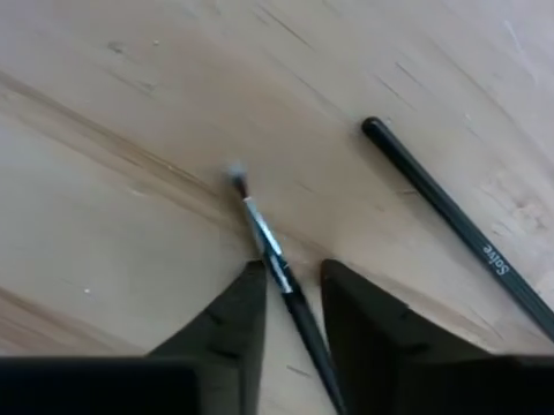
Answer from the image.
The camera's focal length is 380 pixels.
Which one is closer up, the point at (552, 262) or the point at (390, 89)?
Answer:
Between the point at (390, 89) and the point at (552, 262), the nearer to the camera turns out to be the point at (390, 89).
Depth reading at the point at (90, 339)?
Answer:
Seen from the camera, the point at (90, 339) lies at a depth of 4.3 inches.
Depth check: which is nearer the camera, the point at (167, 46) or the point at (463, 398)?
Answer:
Measured from the camera, the closer of the point at (167, 46) and the point at (463, 398) is the point at (463, 398).
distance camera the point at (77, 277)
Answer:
The range from the camera to the point at (77, 277) is 4.0 inches.
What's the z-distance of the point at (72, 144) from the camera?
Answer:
The photo places the point at (72, 144) at a depth of 3.5 inches.
